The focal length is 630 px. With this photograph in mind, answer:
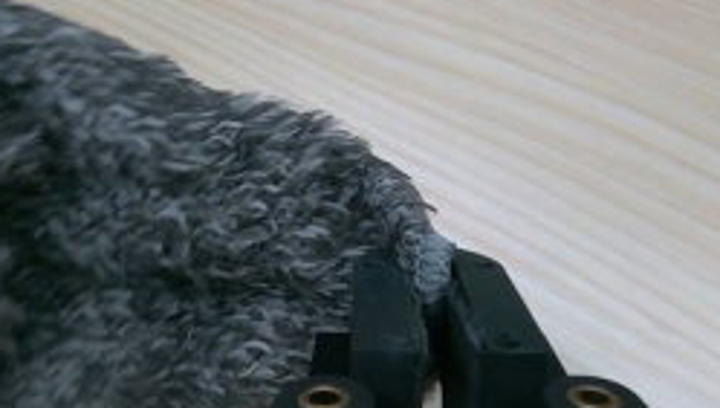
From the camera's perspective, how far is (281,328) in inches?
4.97

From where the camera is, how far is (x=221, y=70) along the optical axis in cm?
24.4

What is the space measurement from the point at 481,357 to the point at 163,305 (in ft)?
0.270

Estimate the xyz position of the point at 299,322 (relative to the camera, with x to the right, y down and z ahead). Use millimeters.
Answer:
(-12, 24, 126)

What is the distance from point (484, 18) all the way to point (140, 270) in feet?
0.563

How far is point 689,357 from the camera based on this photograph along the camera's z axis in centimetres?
16.5

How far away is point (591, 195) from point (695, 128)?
0.152 feet

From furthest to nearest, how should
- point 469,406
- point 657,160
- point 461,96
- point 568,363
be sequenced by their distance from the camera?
1. point 461,96
2. point 657,160
3. point 568,363
4. point 469,406

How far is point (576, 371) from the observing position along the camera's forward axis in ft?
0.542

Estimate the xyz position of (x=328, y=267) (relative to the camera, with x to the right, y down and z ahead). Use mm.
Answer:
(-7, 13, 130)

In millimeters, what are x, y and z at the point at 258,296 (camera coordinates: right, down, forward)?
(-21, 20, 133)

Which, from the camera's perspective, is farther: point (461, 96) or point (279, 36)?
point (279, 36)

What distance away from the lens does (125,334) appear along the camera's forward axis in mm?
130

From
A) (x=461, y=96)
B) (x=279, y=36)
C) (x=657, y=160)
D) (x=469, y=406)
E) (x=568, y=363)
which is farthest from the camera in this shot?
(x=279, y=36)

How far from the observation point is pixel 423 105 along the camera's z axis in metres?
0.225

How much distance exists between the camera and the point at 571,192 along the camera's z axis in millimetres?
199

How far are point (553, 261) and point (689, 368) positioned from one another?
1.82 inches

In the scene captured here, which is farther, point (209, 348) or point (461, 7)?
point (461, 7)

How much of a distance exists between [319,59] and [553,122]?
0.090 metres

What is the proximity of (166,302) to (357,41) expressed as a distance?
0.145 metres

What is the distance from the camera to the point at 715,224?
18.8 centimetres

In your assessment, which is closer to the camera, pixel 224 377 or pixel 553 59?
pixel 224 377

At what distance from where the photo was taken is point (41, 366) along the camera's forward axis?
127 millimetres
